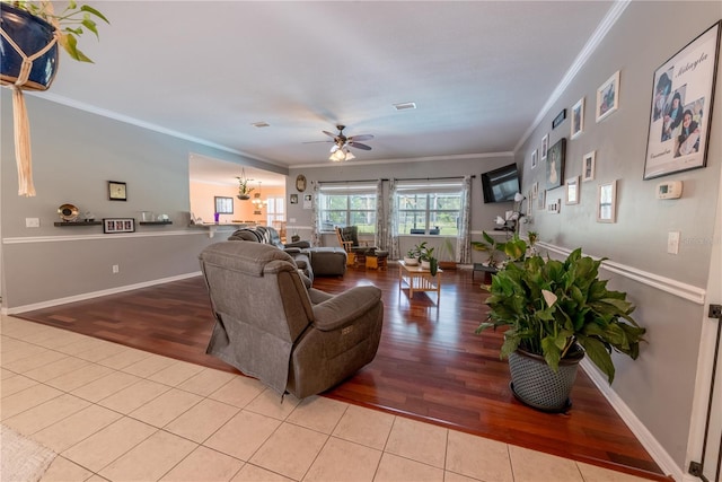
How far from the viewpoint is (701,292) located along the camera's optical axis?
4.06ft

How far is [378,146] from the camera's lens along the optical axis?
5973 mm

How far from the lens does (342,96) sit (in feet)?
11.5

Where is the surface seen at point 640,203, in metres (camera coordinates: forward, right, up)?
(1.68, 1.64, 0.22)

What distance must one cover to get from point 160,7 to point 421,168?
588 centimetres

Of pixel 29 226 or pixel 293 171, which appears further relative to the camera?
pixel 293 171

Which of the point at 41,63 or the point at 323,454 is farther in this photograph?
the point at 323,454

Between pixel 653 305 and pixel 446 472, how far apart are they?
4.63 ft

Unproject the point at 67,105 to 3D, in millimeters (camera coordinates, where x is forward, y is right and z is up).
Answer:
(3727, -3824, 1762)

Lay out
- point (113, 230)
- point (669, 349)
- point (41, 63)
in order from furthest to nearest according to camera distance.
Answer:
point (113, 230) > point (669, 349) > point (41, 63)

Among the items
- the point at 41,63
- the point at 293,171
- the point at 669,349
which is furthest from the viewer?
the point at 293,171

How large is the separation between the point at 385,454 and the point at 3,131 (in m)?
5.05

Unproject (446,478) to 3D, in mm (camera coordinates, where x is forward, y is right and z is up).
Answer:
(1343, 399, -1111)

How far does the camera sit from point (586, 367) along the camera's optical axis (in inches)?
93.3

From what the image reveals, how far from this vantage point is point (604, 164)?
2125 millimetres

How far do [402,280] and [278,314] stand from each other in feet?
12.4

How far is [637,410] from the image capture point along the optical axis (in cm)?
163

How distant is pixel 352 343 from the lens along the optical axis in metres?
1.97

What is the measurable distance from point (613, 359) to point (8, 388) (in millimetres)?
4128

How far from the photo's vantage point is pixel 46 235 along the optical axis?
3641mm

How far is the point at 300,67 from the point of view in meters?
2.82

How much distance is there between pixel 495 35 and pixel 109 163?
5170 mm

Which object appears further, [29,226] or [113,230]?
[113,230]
